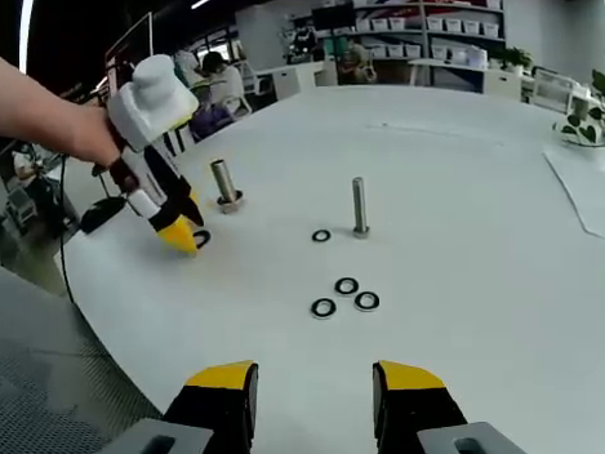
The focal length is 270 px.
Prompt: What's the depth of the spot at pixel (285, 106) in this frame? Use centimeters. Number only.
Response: 86.8

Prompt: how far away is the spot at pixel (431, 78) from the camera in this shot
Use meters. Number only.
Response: 3.987

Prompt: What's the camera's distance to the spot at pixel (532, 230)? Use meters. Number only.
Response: 0.220

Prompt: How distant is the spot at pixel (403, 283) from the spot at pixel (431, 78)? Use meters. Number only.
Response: 5.183

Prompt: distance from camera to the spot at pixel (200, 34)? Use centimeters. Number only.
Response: 427.7

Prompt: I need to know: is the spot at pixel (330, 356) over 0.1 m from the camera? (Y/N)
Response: Y

